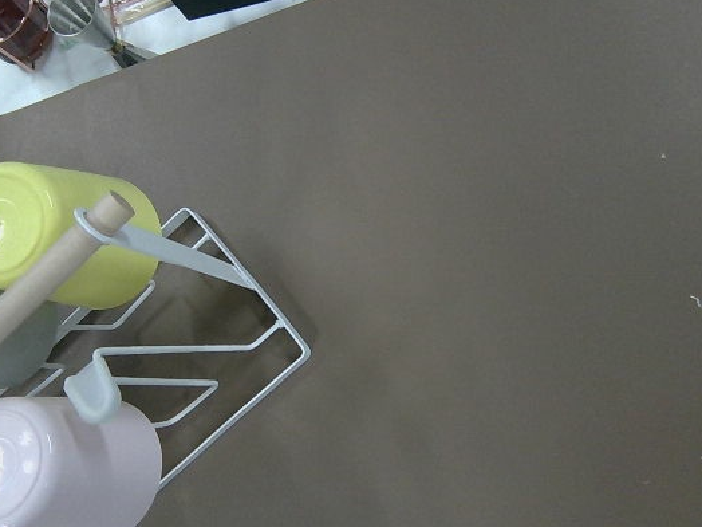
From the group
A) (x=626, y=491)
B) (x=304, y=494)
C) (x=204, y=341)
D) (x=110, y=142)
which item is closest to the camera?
(x=626, y=491)

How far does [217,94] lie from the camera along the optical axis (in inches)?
17.20

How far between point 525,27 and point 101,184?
27.6 centimetres

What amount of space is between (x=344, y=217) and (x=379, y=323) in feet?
0.237

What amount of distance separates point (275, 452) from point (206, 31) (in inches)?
14.74

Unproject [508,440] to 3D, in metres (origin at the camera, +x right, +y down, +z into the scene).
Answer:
(0.091, 0.103, 0.365)

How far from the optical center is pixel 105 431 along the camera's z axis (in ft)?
0.938

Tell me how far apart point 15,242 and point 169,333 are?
0.162 metres

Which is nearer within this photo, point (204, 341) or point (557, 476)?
point (557, 476)

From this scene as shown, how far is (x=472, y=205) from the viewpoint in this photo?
39.0cm

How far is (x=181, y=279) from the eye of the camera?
41.9cm

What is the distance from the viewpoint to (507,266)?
0.381m

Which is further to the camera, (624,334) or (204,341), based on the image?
(204,341)

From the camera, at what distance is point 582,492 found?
353 millimetres

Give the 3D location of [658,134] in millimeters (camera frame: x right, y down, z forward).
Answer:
(181, -76, 376)

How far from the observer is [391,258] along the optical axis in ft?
1.296

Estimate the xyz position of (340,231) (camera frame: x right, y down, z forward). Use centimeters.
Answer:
(-0.7, -2.1, 40.4)

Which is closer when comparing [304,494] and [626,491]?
[626,491]

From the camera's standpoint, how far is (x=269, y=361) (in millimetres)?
398

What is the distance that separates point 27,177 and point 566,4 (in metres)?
0.330

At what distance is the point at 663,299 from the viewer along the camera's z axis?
0.361 m

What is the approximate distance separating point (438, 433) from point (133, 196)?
0.222 metres

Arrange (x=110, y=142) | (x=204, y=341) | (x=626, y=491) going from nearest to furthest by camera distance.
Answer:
(x=626, y=491)
(x=204, y=341)
(x=110, y=142)
